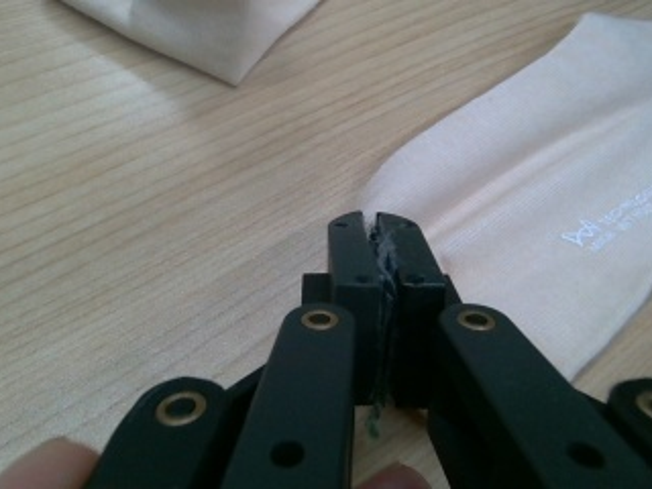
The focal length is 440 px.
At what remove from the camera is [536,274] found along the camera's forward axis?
118 mm

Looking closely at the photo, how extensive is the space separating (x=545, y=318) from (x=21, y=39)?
0.178 metres

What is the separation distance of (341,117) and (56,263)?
3.50 inches

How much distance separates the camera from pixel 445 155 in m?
0.130

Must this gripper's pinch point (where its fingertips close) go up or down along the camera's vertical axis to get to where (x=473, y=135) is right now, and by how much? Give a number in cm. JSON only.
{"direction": "up", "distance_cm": 4.0}

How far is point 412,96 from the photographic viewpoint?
0.146 metres

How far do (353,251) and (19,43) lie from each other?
133 millimetres

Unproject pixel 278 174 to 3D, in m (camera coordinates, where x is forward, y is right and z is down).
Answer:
(0.125, -0.014, -0.020)

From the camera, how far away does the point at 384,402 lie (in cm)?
8.8

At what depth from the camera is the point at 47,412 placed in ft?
0.294

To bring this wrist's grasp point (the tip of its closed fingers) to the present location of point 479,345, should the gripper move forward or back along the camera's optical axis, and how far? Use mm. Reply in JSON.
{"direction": "back", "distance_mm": 47}

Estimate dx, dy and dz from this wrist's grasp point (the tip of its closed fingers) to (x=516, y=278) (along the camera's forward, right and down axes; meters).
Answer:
(0.004, 0.040, 0.002)

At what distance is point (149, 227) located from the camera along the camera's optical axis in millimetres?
112

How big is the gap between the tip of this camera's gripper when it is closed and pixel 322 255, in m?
0.012

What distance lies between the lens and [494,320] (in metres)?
0.071

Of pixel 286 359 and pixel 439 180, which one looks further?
pixel 439 180

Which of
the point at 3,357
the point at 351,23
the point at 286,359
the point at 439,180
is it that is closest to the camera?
the point at 286,359

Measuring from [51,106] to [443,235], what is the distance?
11.7 cm

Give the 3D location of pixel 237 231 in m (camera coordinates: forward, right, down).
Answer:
(0.115, -0.023, -0.003)

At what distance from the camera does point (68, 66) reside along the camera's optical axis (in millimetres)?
137

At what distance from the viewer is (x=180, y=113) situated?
0.132 m

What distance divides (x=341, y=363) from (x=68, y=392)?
0.066 meters

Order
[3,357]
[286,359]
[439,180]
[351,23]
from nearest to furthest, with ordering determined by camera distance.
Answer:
1. [286,359]
2. [3,357]
3. [439,180]
4. [351,23]

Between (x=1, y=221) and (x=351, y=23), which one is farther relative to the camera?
(x=351, y=23)

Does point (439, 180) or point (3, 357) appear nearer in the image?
point (3, 357)

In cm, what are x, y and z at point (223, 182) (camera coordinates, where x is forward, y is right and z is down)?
(12.1, -2.8, -1.7)

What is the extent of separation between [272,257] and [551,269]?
75mm
